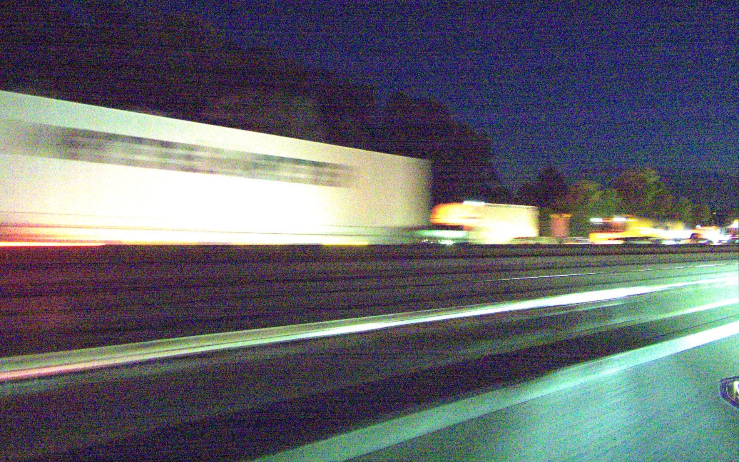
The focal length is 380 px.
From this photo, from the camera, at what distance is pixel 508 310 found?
6.58 meters

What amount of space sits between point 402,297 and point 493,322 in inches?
74.3

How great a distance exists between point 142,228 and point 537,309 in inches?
359

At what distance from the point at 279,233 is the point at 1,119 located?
6.38m

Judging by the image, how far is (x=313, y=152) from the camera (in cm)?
1167

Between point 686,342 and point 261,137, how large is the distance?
1031 cm

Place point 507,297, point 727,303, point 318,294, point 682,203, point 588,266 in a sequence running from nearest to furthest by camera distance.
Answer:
1. point 318,294
2. point 507,297
3. point 588,266
4. point 727,303
5. point 682,203

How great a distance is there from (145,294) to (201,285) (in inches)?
17.1

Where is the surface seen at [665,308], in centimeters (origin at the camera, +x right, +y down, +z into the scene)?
(578, 142, 748)

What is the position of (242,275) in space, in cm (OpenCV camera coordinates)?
(-124, 38, 363)

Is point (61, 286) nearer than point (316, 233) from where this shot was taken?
Yes

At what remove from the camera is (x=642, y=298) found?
8279 millimetres

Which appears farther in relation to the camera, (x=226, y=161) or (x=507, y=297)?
(x=226, y=161)

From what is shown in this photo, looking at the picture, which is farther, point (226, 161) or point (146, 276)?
point (226, 161)

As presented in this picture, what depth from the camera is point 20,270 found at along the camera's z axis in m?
2.78

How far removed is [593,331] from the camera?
587cm

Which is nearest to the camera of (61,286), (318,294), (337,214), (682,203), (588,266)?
(61,286)

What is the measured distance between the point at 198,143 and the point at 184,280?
7.72 metres

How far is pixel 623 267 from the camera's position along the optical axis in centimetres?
732

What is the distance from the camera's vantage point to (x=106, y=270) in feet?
9.84

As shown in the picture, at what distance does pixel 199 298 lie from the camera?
133 inches

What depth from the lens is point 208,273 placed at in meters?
3.40

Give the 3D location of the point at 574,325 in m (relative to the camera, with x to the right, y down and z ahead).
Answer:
(3.18, 1.39, 5.97)
